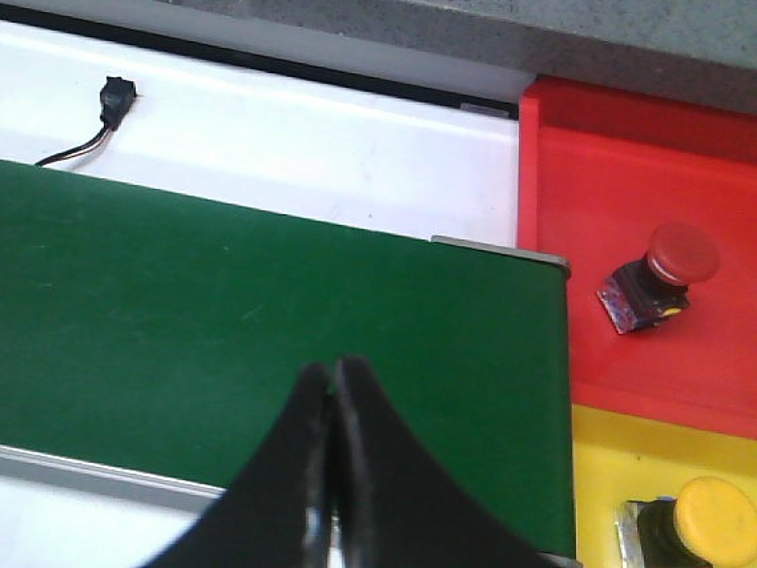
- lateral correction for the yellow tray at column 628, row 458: Right.
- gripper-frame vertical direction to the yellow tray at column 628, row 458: Down.
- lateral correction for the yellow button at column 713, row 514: Right.
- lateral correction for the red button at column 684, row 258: Right.
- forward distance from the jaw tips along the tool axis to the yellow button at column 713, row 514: 13.3 centimeters.
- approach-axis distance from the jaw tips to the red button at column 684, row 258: 24.0 centimeters.
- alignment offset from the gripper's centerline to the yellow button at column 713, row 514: Right by 16.7 centimeters, down by 14.8 centimeters.
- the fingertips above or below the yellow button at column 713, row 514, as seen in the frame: Above.
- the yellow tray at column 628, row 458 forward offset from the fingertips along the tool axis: 21.2 centimeters.
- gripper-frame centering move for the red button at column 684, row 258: Right by 19.3 centimeters, down by 7.0 centimeters.
